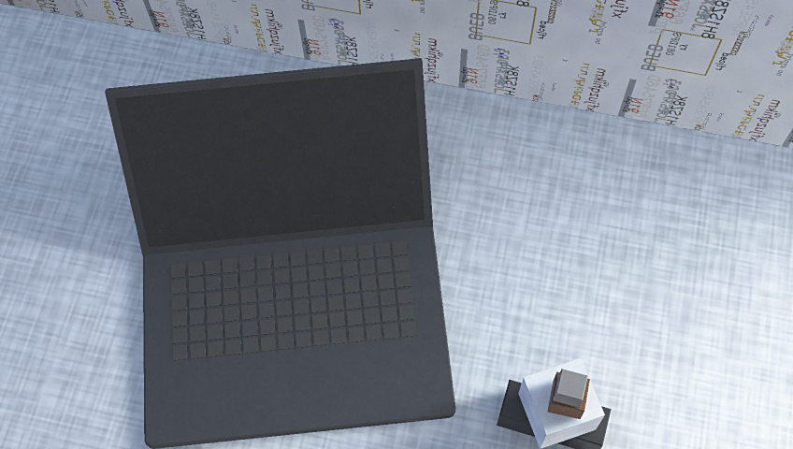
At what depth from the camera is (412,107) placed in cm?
115.5

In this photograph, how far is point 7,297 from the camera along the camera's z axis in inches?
48.07

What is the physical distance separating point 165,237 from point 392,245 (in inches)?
9.93

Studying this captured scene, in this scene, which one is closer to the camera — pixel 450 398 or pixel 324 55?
pixel 450 398

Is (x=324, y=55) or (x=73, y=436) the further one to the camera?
(x=324, y=55)

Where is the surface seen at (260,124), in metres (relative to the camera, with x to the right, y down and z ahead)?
(-0.143, -0.105, 1.153)

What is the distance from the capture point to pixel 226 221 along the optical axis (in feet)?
3.972

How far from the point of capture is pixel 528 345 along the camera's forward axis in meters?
1.188

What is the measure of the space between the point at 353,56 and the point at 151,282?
0.443 meters

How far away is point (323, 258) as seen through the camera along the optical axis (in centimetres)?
122.0

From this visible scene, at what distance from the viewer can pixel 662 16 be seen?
124.6cm

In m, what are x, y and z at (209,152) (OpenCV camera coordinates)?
(-0.198, -0.076, 1.166)

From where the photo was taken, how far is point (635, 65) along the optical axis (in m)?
1.347

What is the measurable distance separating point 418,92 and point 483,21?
23.1 cm

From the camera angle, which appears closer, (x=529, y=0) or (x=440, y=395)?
(x=440, y=395)

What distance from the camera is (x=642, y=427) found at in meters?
1.149

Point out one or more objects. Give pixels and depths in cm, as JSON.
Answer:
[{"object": "cube", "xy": [570, 387], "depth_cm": 100.3}]

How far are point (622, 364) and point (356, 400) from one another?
11.32 inches
